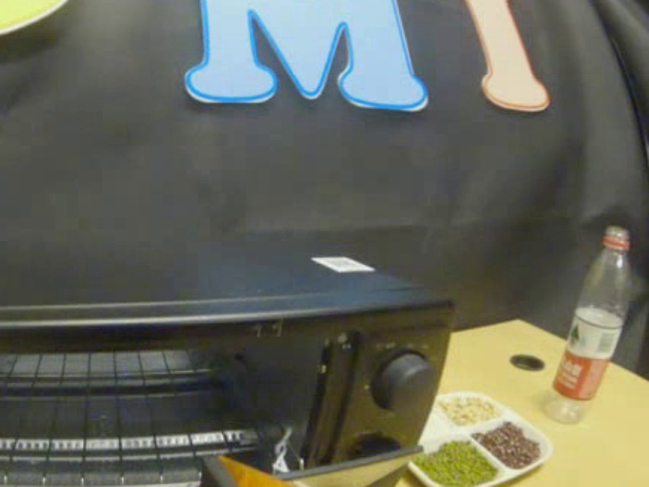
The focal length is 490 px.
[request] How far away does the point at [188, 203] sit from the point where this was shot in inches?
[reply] 20.7 inches
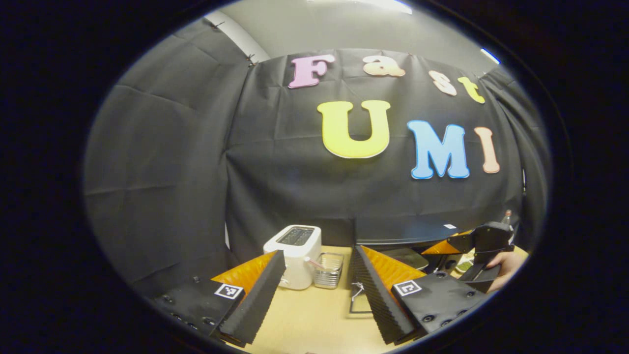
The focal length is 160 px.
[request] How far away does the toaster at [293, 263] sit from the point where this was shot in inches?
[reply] 13.2 inches
